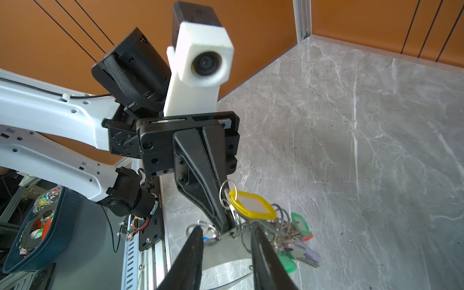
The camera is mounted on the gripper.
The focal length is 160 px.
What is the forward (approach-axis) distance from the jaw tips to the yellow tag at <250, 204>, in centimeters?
Approximately 1.7 centimeters.

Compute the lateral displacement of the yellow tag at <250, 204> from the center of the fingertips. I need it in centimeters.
Just about 1.7 centimeters right.

